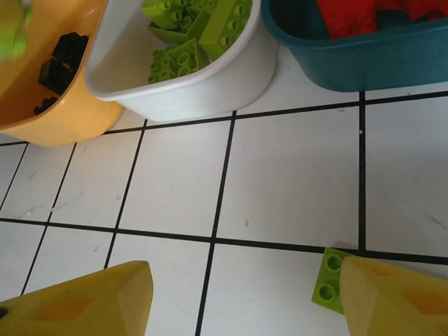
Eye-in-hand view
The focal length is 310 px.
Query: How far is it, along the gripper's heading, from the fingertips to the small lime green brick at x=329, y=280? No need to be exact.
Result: 5 centimetres ahead.
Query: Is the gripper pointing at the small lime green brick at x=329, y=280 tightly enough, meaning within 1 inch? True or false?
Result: False.
